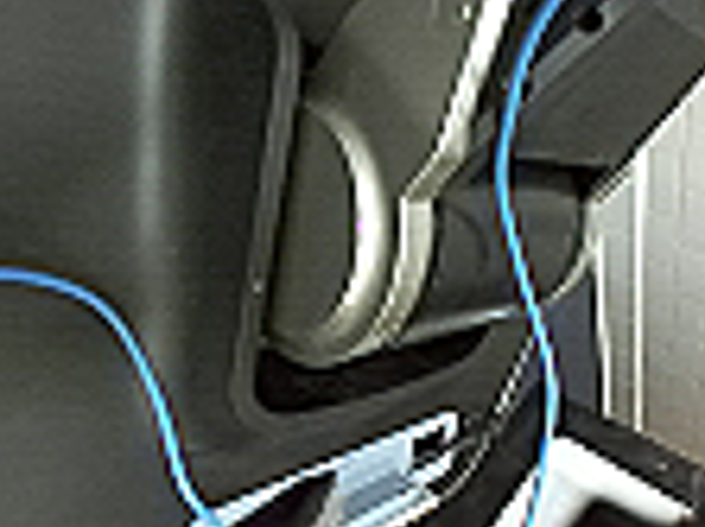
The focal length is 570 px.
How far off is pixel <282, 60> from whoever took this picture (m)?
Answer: About 0.216 m.
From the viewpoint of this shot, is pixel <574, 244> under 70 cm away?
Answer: Yep.
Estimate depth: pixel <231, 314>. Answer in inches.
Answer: About 9.7 in.
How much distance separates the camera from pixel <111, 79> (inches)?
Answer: About 8.7 in.
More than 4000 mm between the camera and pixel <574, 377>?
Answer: Nope.
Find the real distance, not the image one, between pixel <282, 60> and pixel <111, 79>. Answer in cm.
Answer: About 6.4 cm.
